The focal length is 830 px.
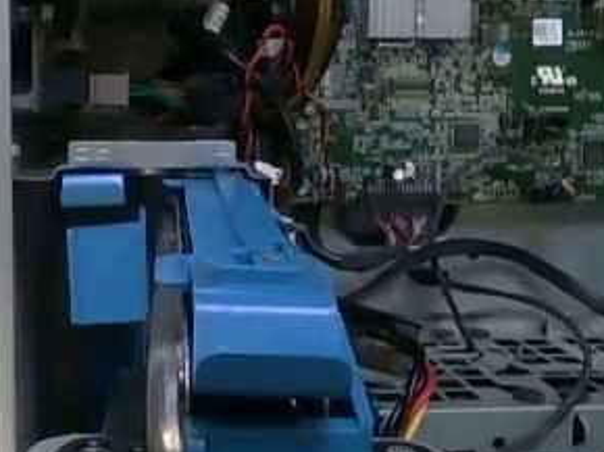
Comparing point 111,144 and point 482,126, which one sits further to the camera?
point 482,126

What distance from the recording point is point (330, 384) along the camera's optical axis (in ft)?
0.364

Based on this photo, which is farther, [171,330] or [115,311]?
[115,311]

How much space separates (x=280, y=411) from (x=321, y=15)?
200 mm

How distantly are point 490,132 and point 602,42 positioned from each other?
0.063 m

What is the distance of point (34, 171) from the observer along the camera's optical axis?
0.701ft

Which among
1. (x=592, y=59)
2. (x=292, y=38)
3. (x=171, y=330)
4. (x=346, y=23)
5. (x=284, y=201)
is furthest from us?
(x=592, y=59)

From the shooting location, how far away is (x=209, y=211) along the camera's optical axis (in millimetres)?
175

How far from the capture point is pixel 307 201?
1.183 ft

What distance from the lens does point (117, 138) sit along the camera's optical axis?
25.1cm

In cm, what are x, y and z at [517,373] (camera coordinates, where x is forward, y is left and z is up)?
(34.0, -8.1, -5.6)

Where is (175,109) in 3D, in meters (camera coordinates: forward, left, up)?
(0.284, 0.044, 0.041)

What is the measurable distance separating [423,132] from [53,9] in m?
0.190

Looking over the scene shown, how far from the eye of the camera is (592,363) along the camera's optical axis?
14.14 inches

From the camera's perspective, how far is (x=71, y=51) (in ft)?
0.761

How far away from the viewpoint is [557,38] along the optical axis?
372mm

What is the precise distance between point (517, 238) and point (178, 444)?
0.987 feet

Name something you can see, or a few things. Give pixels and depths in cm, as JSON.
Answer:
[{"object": "cage", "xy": [538, 367], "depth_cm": 35.1}, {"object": "disk", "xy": [259, 355], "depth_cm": 10.9}]
